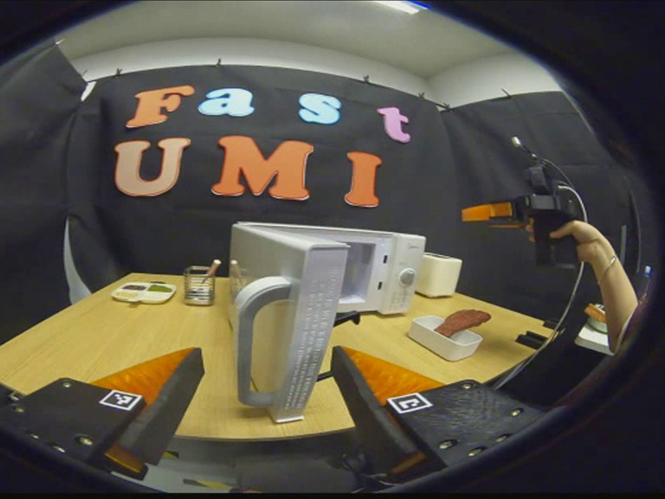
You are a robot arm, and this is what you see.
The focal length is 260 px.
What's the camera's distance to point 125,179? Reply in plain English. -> It's roughly 71.6 cm from the lens.
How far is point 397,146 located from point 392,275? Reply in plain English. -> Approximately 87.1 cm.
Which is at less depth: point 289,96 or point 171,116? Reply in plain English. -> Looks like point 171,116.
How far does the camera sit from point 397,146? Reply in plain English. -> I'd say 114.9 cm.
